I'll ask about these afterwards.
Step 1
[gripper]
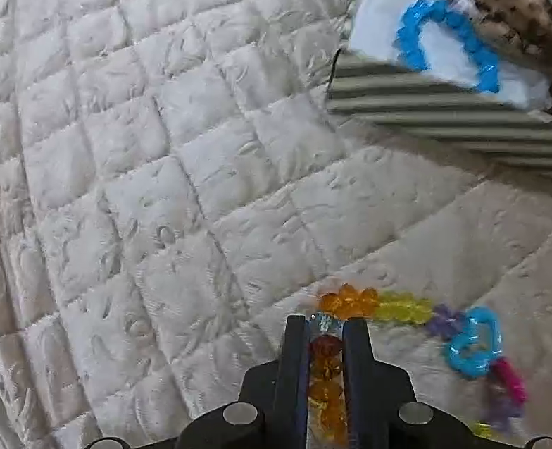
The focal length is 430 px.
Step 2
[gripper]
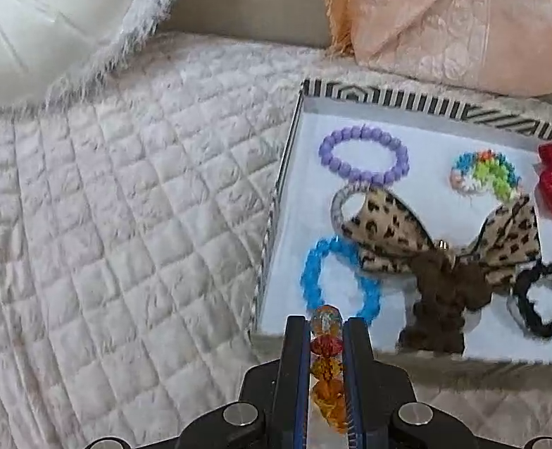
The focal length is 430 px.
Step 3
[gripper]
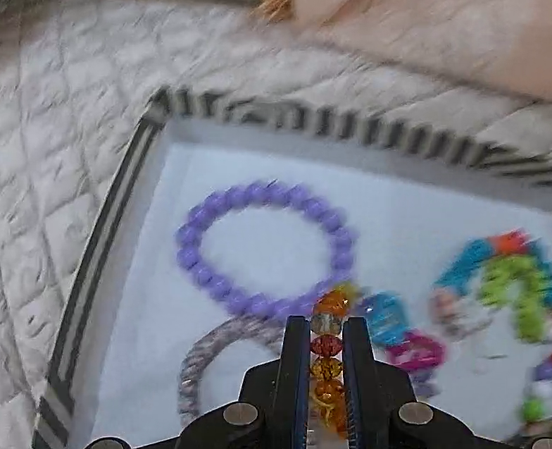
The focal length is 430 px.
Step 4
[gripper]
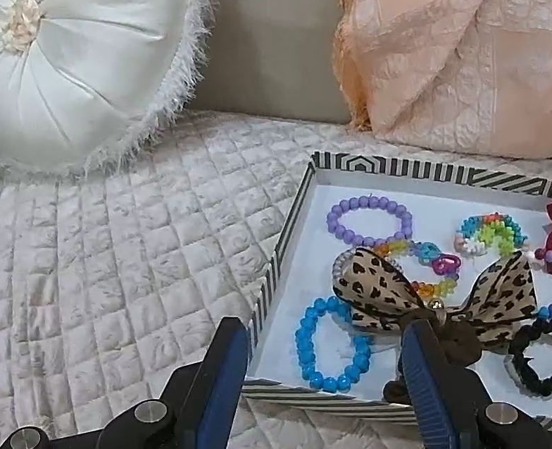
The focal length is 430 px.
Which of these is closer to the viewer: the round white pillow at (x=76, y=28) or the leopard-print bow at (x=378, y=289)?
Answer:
The leopard-print bow.
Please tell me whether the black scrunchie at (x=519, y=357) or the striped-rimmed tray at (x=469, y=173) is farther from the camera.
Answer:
The striped-rimmed tray.
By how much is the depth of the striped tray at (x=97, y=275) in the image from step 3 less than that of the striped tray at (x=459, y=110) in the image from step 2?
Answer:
19.7 cm.
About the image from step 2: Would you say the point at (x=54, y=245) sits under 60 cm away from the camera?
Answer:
Yes.
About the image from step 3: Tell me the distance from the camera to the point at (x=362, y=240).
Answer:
18.3 cm.
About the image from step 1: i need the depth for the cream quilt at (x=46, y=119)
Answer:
16.5 cm.
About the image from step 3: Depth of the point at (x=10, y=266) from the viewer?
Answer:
18.2 cm.
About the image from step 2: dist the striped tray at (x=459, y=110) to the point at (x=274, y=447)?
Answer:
34.6 cm.
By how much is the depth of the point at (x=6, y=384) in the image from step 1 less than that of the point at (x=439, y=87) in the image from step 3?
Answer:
11.6 cm.
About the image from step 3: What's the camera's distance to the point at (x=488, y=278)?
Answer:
17.1 cm.
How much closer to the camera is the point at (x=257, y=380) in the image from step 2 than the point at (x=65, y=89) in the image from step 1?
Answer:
7.5 cm.
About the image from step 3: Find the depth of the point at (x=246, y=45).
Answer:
25.3 cm.
